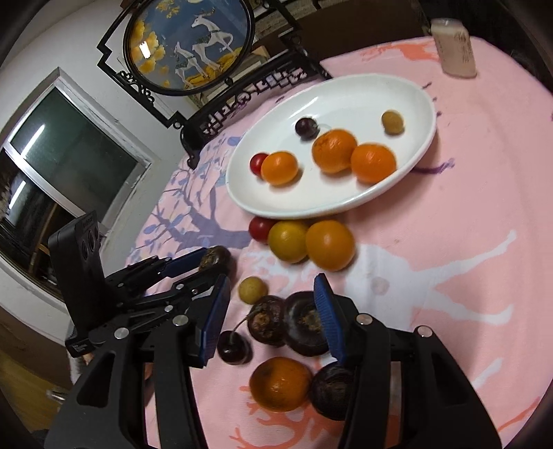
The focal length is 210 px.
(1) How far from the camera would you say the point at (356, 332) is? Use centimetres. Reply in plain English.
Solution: That's 7.2 centimeters.
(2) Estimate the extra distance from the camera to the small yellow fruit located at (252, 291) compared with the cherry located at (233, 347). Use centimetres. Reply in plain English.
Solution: It's 2.6 centimeters deeper.
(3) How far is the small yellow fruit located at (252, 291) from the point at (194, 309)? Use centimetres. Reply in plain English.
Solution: Estimated: 8.9 centimeters.
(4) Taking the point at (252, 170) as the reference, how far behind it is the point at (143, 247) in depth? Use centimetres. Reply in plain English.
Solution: My estimate is 18.2 centimeters.
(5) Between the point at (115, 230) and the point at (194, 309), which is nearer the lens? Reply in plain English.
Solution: The point at (194, 309) sits closer.
